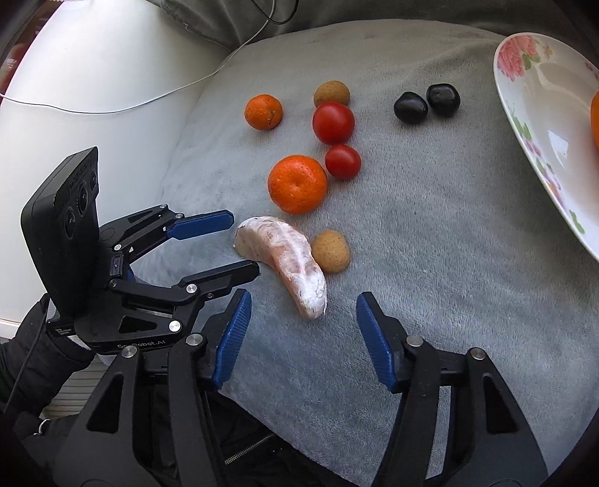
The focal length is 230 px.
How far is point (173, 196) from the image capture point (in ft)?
0.98

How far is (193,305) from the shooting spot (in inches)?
4.92

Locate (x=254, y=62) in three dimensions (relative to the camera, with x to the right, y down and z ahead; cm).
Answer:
(-6.6, -24.7, 25.6)

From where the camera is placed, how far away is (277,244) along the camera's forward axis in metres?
0.14

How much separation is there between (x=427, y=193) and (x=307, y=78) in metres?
0.17

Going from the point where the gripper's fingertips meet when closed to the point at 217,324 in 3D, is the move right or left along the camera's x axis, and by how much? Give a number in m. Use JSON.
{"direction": "left", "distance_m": 0.036}

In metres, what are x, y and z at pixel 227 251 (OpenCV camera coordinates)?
(-0.070, 0.015, 0.213)

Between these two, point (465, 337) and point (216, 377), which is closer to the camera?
point (216, 377)

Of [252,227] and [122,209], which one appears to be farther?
[122,209]

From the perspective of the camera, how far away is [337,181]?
16.1cm

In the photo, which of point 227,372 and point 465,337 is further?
point 465,337

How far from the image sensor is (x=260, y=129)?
0.20 m

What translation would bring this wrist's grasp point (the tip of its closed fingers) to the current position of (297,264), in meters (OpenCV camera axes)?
(-0.003, -0.020, 0.003)

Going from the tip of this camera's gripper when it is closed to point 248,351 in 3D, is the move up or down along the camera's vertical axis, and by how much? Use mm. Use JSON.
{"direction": "down", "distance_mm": 62}

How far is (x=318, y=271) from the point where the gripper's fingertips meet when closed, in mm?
19

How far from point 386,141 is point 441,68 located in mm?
87

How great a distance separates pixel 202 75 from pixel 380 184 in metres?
0.40

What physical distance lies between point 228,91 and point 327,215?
256 mm

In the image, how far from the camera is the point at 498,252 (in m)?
0.10

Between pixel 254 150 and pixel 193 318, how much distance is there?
0.17 metres

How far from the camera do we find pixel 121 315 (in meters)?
0.10

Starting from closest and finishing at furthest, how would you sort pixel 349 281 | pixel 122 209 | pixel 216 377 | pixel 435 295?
pixel 216 377 → pixel 435 295 → pixel 349 281 → pixel 122 209

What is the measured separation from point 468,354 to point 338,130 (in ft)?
0.50

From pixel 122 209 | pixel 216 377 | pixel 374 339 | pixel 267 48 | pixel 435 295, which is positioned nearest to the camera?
pixel 216 377

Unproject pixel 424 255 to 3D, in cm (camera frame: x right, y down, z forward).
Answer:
(7.2, 1.1, 12.1)

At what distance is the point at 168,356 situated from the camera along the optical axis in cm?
6.3

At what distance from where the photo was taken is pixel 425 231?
0.12 meters
